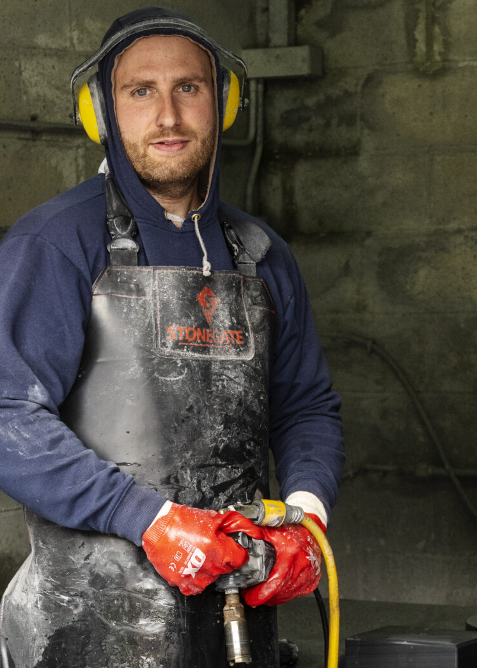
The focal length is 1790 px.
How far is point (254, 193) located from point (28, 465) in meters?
2.99

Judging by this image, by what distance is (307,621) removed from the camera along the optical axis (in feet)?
13.1

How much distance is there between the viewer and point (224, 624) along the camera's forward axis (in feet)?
7.44

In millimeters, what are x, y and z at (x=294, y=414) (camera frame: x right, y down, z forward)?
(79, 113, 2535)

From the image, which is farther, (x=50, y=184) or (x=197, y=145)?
(x=50, y=184)

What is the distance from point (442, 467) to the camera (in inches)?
188

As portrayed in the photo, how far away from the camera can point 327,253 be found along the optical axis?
5.01m

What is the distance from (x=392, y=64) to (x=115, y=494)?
296cm

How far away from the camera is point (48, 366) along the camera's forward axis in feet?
7.25

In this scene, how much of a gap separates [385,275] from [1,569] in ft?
4.58

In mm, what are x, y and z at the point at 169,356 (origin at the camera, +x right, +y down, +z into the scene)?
(-86, 28, 2253)

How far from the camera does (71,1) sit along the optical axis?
442 cm

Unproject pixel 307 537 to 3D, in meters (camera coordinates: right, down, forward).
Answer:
(0.09, 0.26, 2.28)

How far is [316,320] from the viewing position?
5.12m

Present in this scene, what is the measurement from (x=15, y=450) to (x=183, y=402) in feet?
0.74

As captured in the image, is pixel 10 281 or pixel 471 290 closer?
pixel 10 281

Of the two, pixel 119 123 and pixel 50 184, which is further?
pixel 50 184

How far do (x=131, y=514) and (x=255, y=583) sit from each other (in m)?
0.19

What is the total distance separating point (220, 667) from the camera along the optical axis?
2.26 m

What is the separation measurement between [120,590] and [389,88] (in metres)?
2.93

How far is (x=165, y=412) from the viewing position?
7.37ft
